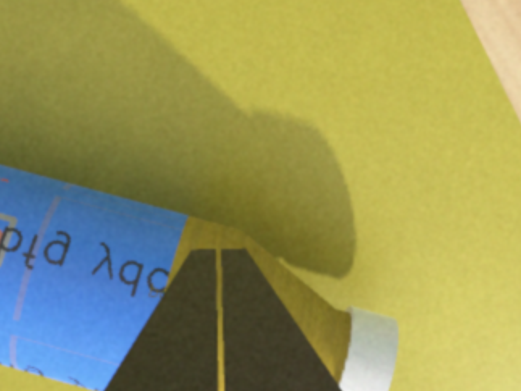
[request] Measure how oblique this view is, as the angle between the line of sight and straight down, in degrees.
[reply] about 25 degrees
